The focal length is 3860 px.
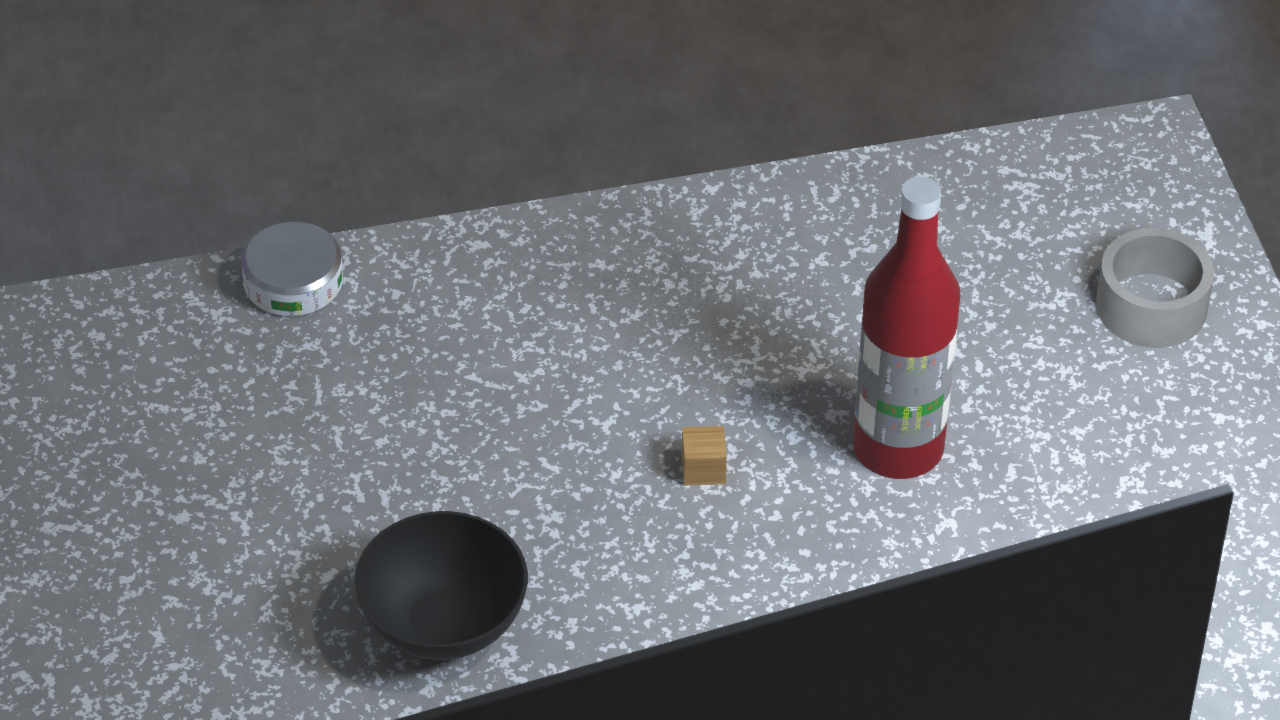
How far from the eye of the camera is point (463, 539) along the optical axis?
3.08 meters

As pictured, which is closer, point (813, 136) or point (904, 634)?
point (904, 634)

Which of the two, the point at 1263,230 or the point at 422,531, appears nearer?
the point at 422,531

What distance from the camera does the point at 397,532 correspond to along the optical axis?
306.2 cm

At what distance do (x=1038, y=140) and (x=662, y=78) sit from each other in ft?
3.93

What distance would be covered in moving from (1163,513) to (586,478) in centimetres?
73.0

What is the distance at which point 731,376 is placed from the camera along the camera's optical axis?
127.39 inches

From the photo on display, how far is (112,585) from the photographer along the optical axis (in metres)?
3.08

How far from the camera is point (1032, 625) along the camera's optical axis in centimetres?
258.5

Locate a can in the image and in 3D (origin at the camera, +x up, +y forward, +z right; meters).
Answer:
(292, 269), at (0.077, 3.265, -0.294)

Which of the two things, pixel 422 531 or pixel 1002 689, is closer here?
pixel 1002 689

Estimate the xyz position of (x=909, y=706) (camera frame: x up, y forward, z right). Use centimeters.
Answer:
(-23.4, 260.4, 18.2)

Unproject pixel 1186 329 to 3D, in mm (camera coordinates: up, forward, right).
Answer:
(26, 3253, 461)

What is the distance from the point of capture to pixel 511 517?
3.13 meters

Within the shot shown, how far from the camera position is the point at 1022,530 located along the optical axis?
3128 millimetres

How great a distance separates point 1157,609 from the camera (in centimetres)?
262.4

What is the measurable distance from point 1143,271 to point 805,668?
89.5cm

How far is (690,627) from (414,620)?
0.22 metres

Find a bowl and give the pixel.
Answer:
(441, 584)
